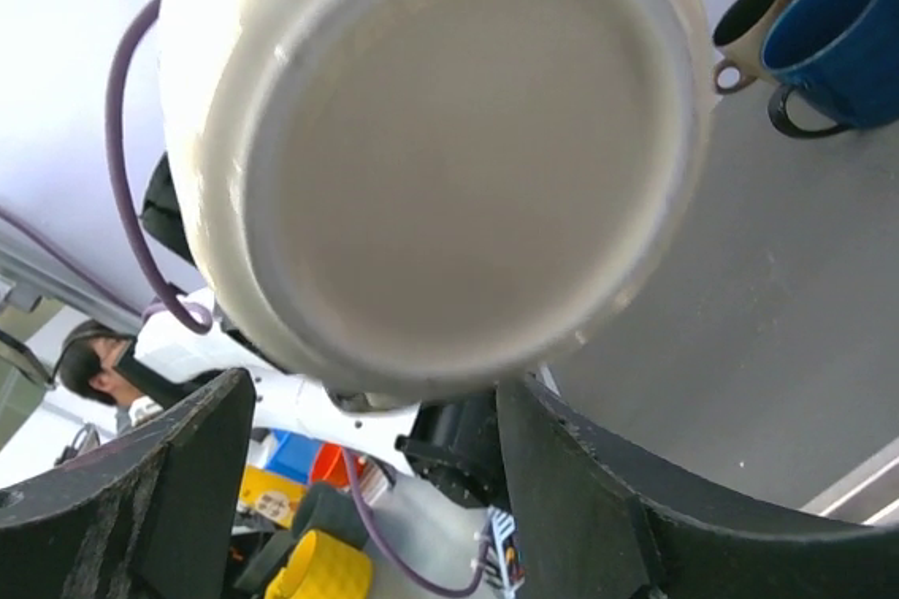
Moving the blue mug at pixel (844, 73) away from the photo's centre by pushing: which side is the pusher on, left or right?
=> left
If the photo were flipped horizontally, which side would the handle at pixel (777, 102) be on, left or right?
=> left
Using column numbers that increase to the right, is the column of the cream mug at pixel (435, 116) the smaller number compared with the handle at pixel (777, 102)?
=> yes
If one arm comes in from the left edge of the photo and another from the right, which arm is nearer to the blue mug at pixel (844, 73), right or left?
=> right
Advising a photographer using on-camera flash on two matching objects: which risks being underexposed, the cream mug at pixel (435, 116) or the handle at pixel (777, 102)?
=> the handle
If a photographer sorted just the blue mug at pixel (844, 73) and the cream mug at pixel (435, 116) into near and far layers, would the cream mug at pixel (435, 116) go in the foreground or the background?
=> the foreground
